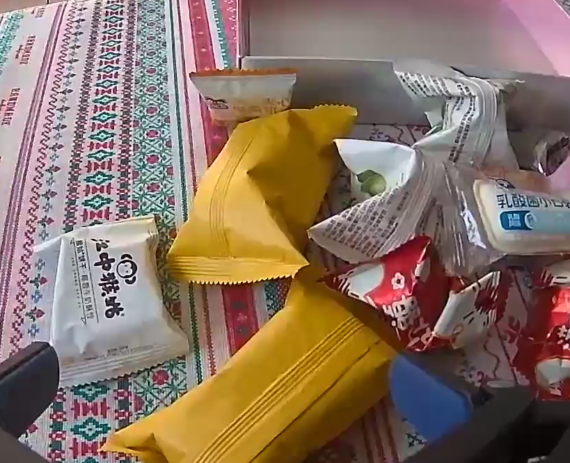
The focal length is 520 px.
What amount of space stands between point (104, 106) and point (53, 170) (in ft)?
0.203

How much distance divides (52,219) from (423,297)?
0.193 meters

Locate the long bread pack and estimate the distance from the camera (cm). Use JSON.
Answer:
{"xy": [548, 214], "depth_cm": 20.7}

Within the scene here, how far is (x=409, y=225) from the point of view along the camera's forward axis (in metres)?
0.217

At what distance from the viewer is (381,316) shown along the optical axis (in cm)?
21.5

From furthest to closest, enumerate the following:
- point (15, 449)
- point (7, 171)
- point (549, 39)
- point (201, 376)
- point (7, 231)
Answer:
point (549, 39) > point (7, 171) > point (7, 231) > point (201, 376) > point (15, 449)

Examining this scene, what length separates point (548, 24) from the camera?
36.5 centimetres

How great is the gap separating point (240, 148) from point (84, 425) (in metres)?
0.141

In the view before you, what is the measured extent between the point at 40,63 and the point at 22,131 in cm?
7.8

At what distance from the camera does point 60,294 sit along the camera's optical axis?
0.213m

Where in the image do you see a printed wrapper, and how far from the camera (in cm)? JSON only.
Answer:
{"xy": [464, 117], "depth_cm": 24.5}

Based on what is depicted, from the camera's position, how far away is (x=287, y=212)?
222mm

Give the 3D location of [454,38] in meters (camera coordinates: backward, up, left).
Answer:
(-0.378, 0.151, -0.138)

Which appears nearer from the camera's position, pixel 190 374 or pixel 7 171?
pixel 190 374

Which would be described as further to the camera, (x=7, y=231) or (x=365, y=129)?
(x=365, y=129)

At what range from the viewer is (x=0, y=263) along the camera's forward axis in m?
0.240

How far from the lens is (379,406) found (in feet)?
0.670

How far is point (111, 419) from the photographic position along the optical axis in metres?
0.198

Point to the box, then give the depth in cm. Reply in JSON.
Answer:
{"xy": [543, 28], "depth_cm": 37.2}

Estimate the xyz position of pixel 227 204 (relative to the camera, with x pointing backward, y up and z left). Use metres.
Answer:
(-0.215, 0.011, 0.024)
